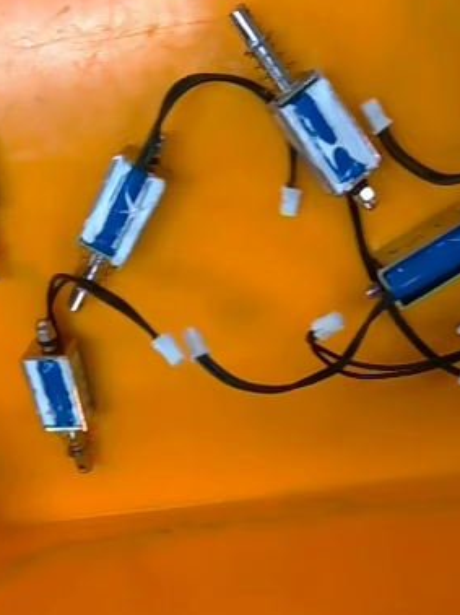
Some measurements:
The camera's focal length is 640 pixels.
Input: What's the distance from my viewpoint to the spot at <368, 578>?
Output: 19.5 centimetres
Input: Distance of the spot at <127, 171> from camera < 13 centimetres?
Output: No
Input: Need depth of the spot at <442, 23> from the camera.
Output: 17.2 centimetres
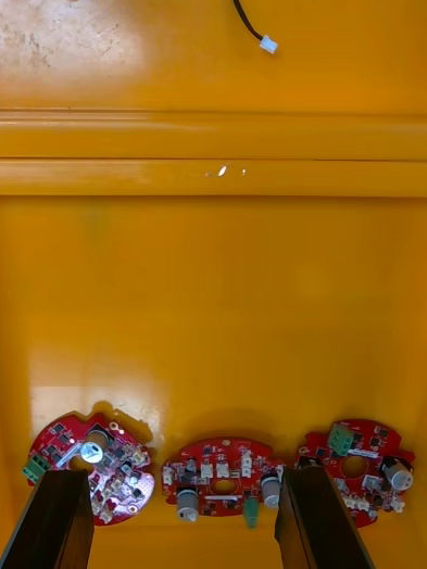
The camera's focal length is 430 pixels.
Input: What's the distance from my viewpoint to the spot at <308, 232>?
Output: 25.9 centimetres
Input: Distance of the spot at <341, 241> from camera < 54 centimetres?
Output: Yes
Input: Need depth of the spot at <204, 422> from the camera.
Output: 30.2 centimetres
